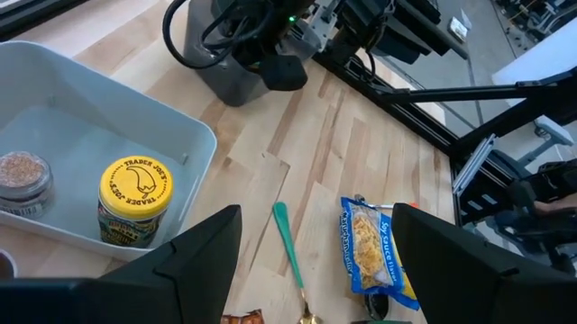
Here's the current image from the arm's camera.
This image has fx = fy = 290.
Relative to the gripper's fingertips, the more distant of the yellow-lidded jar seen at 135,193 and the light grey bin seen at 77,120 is the light grey bin.
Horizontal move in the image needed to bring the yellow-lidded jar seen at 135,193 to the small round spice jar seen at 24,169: left.
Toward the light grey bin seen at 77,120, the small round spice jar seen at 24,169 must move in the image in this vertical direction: up.
